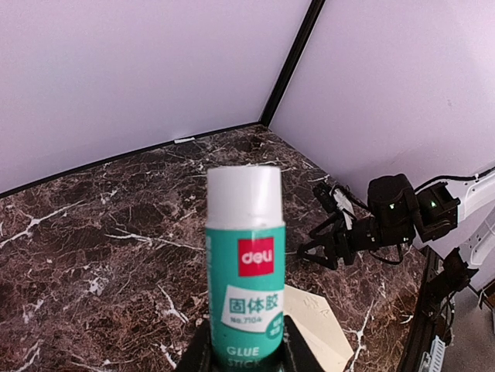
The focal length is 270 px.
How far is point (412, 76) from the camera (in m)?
0.60
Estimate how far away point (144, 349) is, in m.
0.28
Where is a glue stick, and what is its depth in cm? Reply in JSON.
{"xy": [244, 224], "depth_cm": 6.6}
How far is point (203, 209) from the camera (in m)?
0.52
